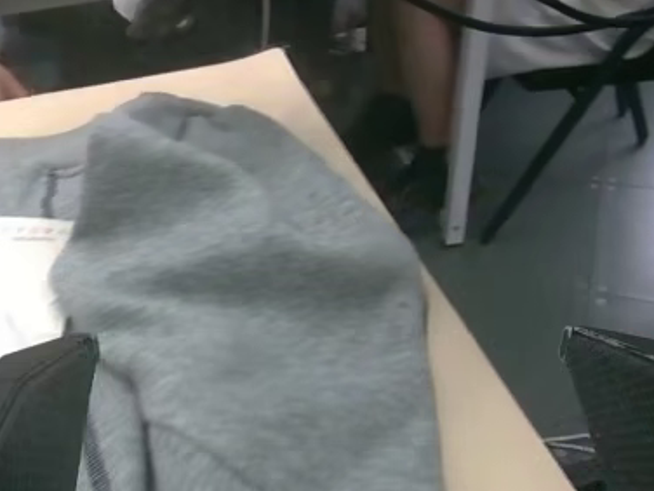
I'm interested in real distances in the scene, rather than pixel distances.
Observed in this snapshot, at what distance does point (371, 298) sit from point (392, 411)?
60 millimetres

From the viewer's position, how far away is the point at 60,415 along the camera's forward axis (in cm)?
8.1

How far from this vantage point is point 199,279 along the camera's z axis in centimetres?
28.3

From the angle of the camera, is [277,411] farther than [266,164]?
No

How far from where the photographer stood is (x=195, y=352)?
0.251 metres

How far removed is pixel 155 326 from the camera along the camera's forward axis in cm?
26.6

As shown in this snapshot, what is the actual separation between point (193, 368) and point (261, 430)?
1.59 inches

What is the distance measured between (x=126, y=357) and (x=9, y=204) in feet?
0.506

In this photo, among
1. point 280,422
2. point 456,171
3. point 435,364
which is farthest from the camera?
point 456,171

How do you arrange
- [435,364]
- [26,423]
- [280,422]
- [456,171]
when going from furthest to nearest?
1. [456,171]
2. [435,364]
3. [280,422]
4. [26,423]

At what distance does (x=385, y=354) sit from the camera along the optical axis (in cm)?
26.8

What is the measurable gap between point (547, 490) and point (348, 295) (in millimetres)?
105

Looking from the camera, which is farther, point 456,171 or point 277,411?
point 456,171

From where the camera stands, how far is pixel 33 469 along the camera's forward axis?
71mm

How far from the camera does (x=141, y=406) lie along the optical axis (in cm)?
23.3

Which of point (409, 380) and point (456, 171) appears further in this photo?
point (456, 171)

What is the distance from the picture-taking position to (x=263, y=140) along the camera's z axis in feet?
1.177

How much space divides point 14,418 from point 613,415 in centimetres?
7.5

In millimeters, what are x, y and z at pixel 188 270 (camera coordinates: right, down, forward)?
(-58, 11, 285)

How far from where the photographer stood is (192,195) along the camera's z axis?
323mm

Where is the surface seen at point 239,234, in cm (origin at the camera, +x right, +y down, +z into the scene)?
(-3.8, -0.5, 29.7)

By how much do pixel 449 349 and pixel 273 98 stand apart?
0.974ft

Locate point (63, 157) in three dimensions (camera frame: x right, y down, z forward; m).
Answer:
(-0.161, -0.054, 0.411)
